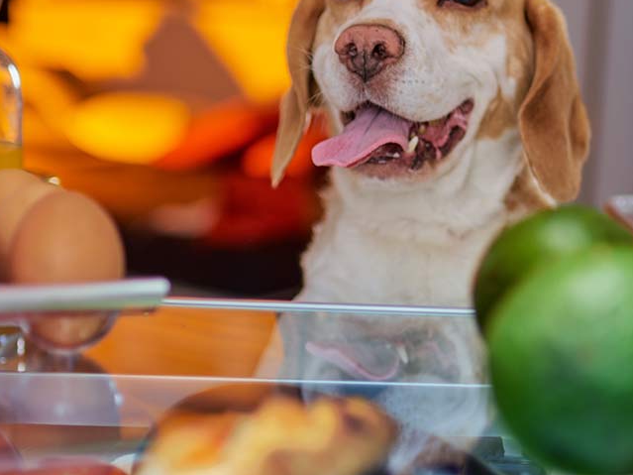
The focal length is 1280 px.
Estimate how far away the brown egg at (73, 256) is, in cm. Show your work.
Endpoints: (66, 189), (66, 350)
Real size ≈ 7.8 cm
Size in pixels = 350 - 189 = 161 px
Depth = focal length * real size / size in pixels = 1280 * 7.8 / 161 = 62.0 cm
